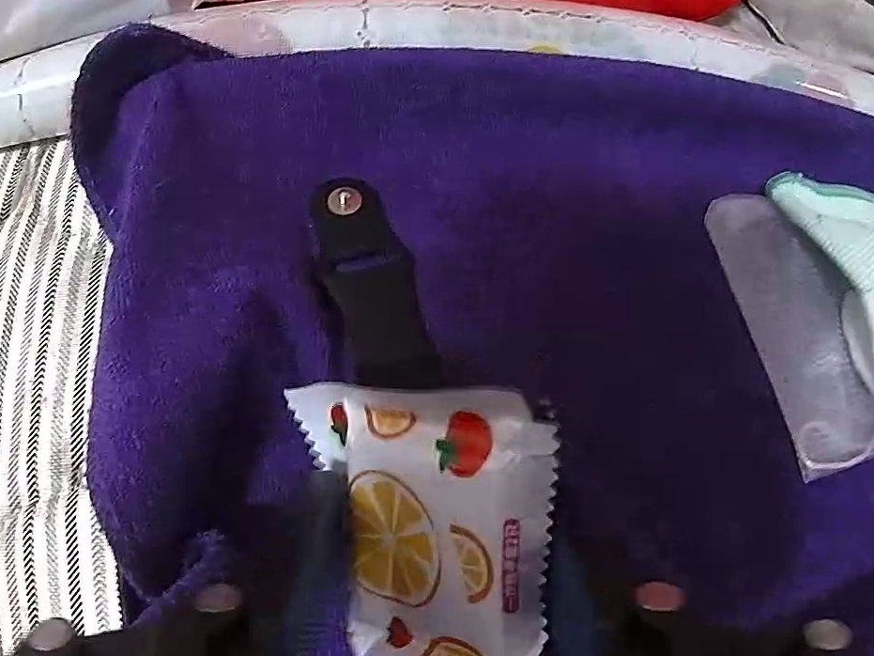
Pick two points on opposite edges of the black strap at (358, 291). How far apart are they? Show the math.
Actual size ≈ 2.7 cm
Opposite edges: (324, 301), (415, 275)
Apparent size = √((415 - 324)² + (301 - 275)²) = 95 px
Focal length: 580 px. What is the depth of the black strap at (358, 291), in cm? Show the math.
Depth = focal length × actual size / apparent size = 580 × 2.7 / 95 = 16.5 cm
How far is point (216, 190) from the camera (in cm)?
14.8
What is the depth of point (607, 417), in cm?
15.8
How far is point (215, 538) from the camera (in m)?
0.116
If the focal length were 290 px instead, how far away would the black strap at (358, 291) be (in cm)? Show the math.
Depth = focal length × actual size / apparent size = 290 × 2.7 / 95 = 8.2 cm
